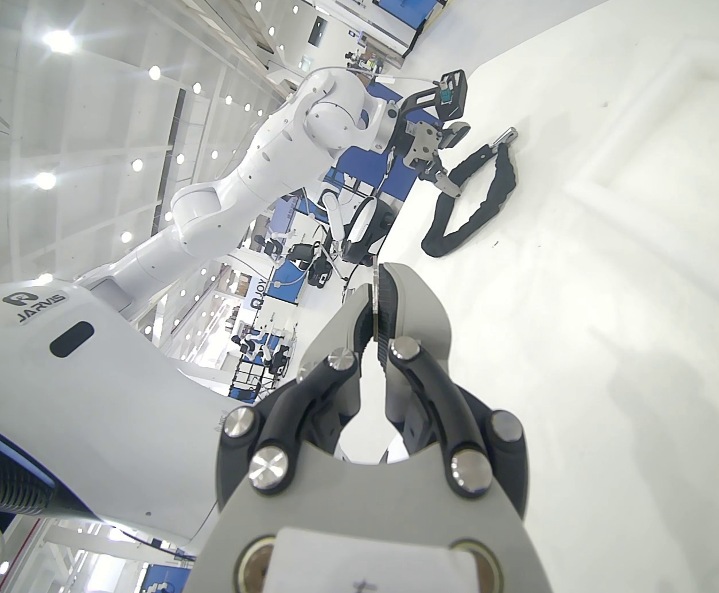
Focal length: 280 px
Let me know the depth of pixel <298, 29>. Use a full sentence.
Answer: Pixel <298, 29> appears at a camera distance of 511 centimetres.
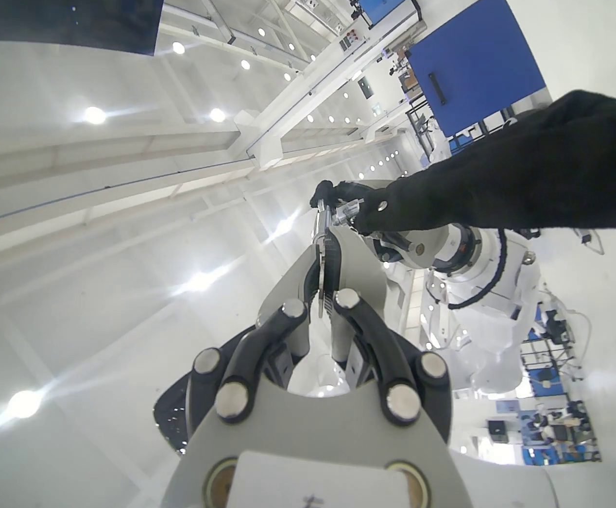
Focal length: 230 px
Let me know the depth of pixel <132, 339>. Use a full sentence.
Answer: Pixel <132, 339> appears at a camera distance of 200 centimetres.
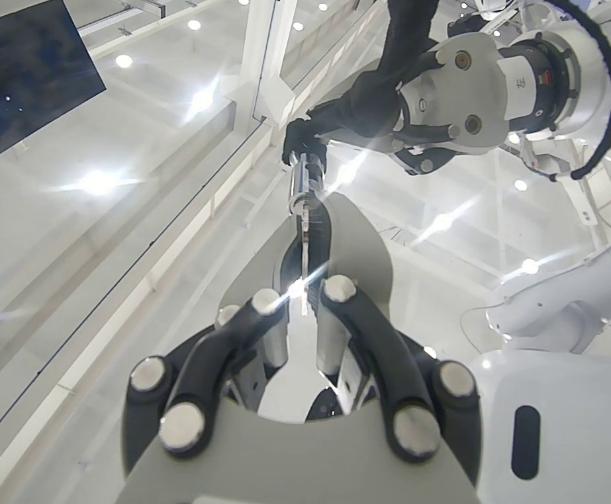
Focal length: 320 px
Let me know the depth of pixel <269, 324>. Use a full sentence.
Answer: Pixel <269, 324> appears at a camera distance of 9 centimetres.
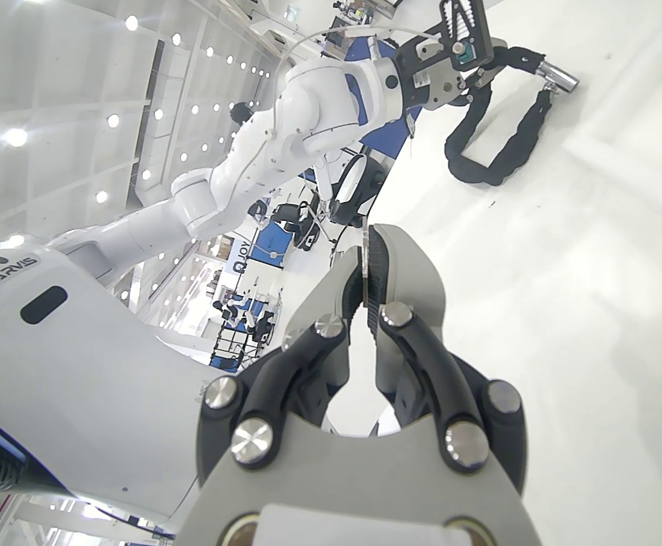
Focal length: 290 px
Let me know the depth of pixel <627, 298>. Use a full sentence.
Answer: Pixel <627, 298> appears at a camera distance of 20 centimetres.
